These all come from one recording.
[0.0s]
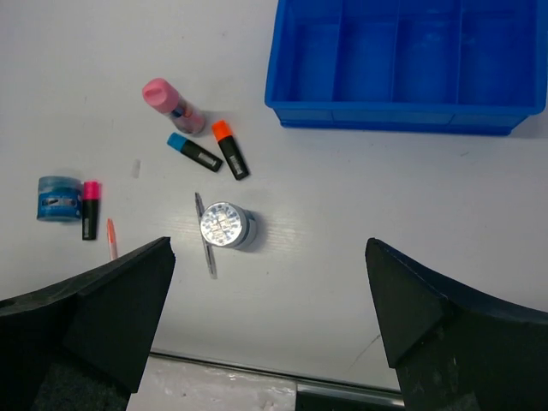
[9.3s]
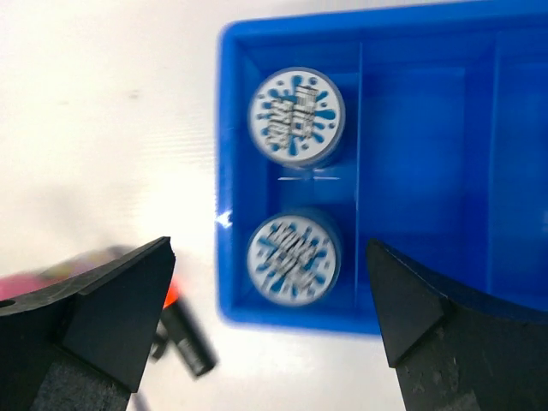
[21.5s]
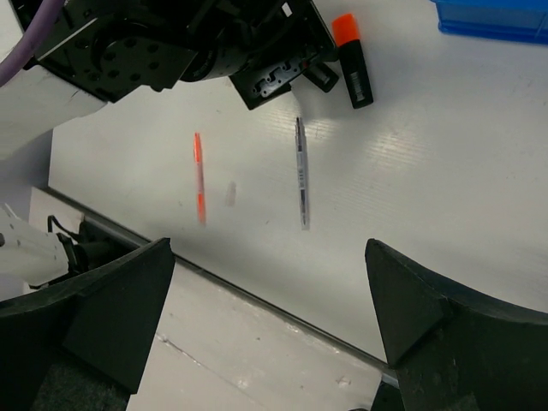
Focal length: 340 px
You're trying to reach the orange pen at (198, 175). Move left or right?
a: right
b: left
b
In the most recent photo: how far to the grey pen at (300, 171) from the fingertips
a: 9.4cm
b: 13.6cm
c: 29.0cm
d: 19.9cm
c
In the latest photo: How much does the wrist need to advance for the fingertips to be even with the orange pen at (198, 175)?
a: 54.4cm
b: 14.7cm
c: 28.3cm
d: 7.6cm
c
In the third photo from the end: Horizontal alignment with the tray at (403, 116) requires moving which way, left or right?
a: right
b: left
a
